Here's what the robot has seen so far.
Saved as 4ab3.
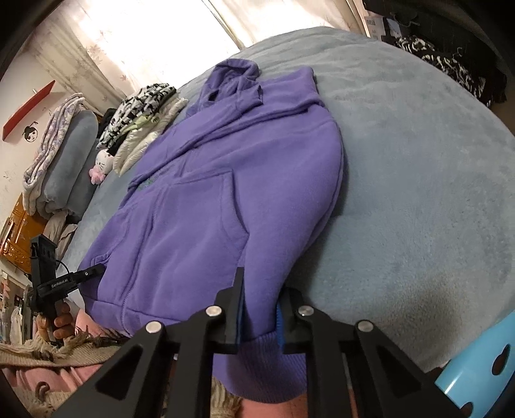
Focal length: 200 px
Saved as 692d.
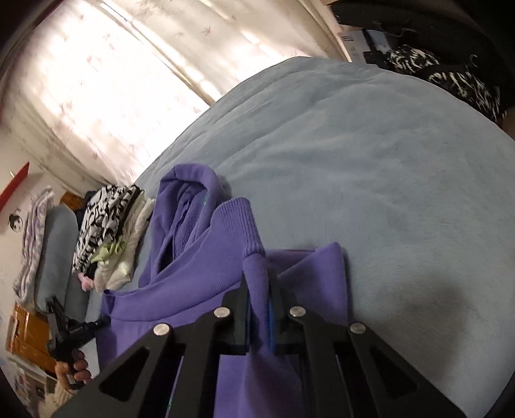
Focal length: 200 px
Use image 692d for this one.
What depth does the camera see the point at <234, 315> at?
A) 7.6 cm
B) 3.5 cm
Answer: A)
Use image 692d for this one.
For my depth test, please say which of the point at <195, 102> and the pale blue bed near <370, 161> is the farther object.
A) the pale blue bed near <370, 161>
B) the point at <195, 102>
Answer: B)
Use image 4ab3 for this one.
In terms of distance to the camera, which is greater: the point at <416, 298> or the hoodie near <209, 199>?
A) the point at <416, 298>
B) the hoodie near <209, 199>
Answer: B)
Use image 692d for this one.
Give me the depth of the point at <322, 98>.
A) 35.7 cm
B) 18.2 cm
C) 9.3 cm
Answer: A)
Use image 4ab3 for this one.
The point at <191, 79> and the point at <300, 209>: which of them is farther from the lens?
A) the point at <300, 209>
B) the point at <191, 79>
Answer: B)
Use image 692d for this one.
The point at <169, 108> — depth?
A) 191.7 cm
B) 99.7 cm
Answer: B)
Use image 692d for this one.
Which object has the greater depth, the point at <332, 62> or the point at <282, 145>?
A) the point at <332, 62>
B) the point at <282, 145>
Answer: A)
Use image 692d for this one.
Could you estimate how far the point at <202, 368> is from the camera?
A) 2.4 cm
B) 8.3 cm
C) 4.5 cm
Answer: C)
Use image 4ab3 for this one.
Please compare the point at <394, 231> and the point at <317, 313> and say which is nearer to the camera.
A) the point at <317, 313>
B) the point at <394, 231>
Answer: A)
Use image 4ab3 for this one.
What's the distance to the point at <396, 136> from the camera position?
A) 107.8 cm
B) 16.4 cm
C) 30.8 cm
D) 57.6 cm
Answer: B)
